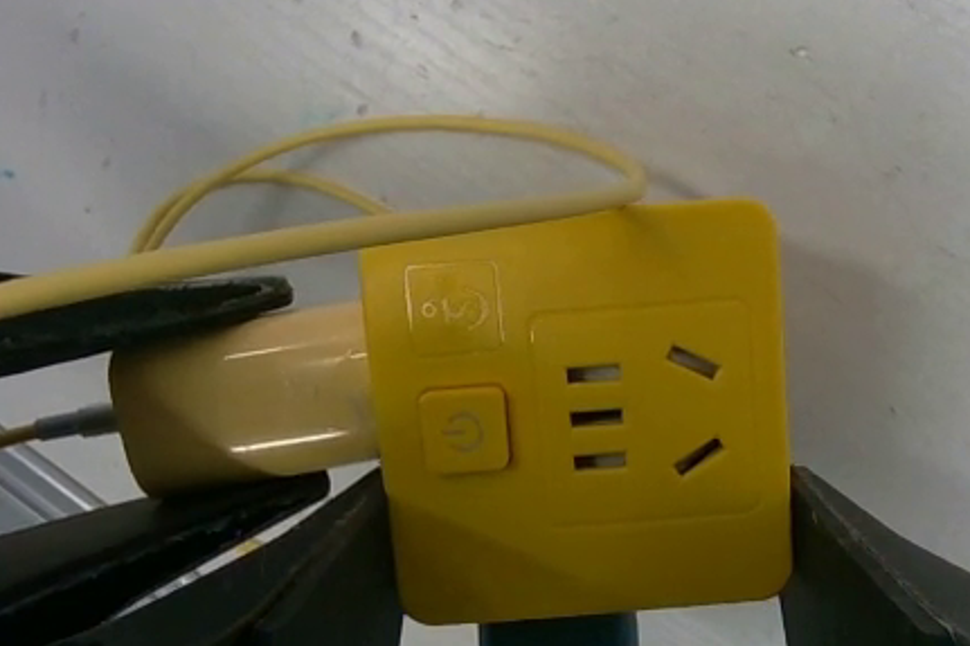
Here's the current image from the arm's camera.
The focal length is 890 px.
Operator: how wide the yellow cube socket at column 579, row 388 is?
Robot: 5.6 centimetres
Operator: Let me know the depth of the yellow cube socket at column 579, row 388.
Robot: 12.1 centimetres
